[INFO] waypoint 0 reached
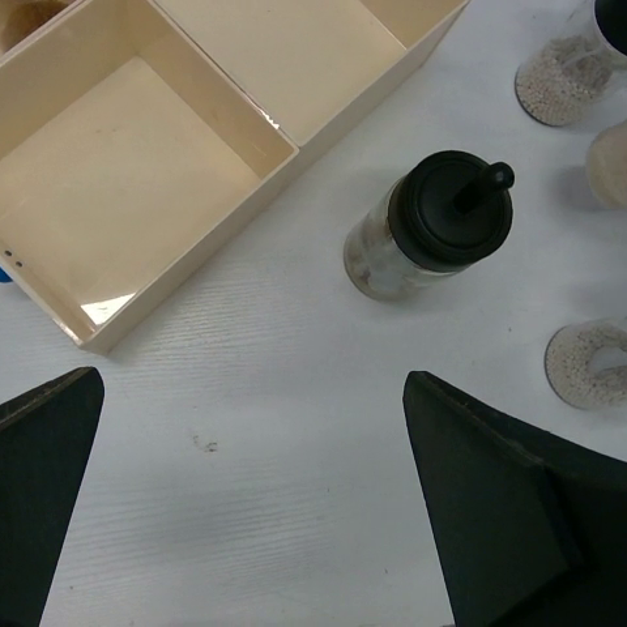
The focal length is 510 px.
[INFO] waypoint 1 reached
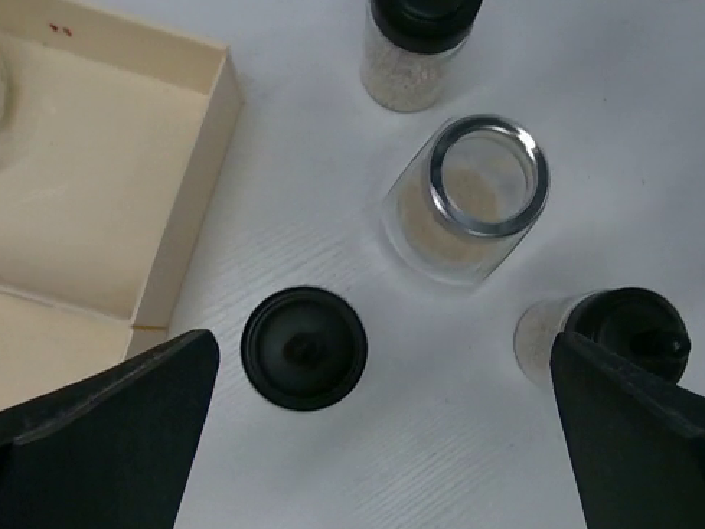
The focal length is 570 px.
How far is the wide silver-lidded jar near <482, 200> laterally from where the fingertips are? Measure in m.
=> Right 0.047 m
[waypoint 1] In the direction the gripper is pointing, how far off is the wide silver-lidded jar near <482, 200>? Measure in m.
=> 0.148 m
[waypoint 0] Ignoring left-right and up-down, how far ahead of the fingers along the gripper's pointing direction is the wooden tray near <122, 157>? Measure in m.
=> 0.227 m
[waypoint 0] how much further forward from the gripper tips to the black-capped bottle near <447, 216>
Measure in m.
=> 0.125 m
